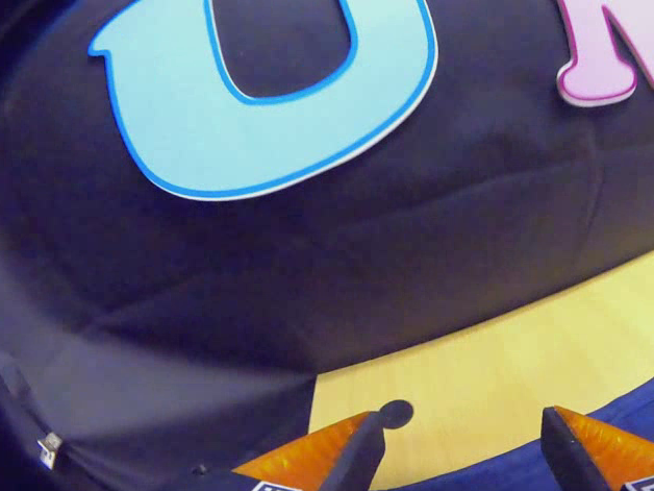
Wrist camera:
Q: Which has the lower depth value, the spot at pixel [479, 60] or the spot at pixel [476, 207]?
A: spot at pixel [479, 60]
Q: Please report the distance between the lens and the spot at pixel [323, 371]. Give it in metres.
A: 0.450
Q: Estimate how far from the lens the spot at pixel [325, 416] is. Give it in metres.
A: 0.402
